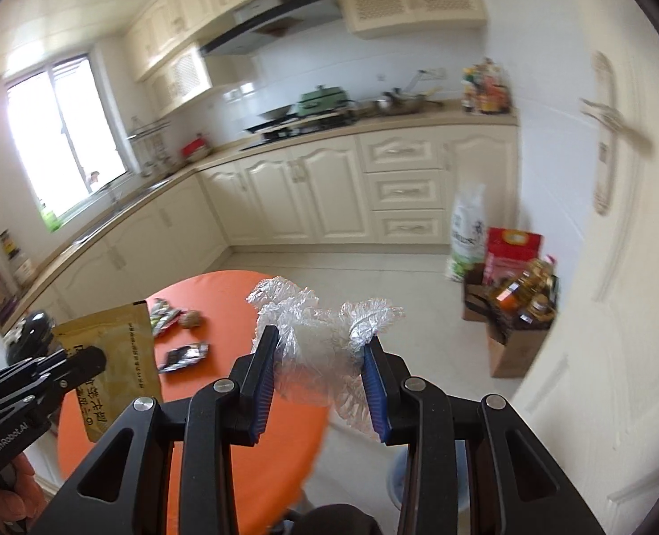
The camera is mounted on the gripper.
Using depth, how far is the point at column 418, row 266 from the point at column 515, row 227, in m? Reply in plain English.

Roughly 0.60 meters.

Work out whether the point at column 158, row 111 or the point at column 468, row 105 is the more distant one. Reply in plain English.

The point at column 158, row 111.

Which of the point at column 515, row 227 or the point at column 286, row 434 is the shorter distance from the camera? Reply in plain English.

The point at column 286, row 434 is closer.

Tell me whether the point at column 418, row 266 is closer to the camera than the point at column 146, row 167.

Yes

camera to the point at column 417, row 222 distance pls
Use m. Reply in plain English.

1.42 meters or so.

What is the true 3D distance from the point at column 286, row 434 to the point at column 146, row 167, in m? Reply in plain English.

They're about 2.40 meters apart.

